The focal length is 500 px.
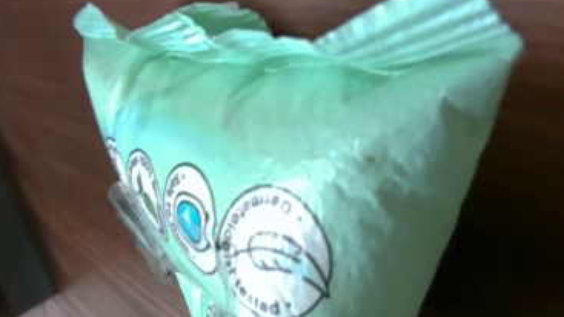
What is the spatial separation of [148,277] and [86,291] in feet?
0.309

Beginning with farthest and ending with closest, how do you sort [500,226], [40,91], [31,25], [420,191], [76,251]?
1. [76,251]
2. [40,91]
3. [31,25]
4. [500,226]
5. [420,191]

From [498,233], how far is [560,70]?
0.027 meters

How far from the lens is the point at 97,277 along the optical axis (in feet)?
0.781

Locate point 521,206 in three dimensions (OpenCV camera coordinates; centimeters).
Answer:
(3.5, 0.7, 7.0)

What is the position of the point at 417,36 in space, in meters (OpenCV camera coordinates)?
(0.015, -0.014, 0.056)

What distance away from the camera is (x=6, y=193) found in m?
0.288

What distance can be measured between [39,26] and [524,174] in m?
0.154

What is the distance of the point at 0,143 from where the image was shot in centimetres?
25.8

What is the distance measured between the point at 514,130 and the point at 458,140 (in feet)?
0.072

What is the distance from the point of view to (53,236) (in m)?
0.264

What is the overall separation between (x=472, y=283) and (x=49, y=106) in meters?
0.162

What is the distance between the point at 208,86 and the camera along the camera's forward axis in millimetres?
66

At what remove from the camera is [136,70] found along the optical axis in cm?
7.7

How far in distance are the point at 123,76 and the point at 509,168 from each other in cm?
5.9

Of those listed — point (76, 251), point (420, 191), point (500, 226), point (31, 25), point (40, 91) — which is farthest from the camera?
point (76, 251)

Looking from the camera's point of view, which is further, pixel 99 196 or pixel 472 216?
pixel 99 196

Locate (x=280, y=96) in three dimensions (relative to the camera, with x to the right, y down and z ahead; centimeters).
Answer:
(0.0, -0.7, 5.7)

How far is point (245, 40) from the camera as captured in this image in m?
0.069

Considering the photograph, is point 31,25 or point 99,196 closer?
point 31,25

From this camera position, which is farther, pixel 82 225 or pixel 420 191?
pixel 82 225

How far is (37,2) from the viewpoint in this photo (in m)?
0.158

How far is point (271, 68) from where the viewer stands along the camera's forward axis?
0.208 ft
